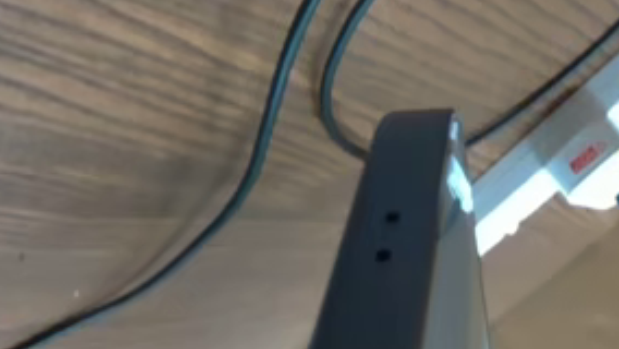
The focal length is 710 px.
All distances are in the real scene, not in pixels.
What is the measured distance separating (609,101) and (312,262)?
19.7cm

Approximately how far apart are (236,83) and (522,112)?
0.645ft

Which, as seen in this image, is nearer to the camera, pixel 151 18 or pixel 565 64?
pixel 151 18

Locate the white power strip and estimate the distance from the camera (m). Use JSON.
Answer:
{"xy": [587, 149], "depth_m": 0.385}

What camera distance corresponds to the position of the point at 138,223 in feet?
0.990

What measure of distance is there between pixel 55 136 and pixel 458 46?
6.56 inches

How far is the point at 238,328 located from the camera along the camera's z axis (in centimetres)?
44.6

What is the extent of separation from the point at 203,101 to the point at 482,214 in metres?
0.237

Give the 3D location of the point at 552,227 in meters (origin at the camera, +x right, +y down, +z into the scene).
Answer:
(0.221, 0.049, 0.623)

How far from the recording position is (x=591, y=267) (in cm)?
77.2

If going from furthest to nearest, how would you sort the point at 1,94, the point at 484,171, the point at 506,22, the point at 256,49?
the point at 484,171
the point at 506,22
the point at 256,49
the point at 1,94

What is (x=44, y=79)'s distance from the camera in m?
0.218

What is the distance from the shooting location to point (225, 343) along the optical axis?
45.6 cm

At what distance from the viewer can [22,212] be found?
0.263 meters

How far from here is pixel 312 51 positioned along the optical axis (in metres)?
0.263

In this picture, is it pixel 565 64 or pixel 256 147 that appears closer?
pixel 256 147

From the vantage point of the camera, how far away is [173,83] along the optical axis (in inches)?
9.60

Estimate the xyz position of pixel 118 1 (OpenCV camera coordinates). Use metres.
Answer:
(-0.052, -0.049, 0.206)
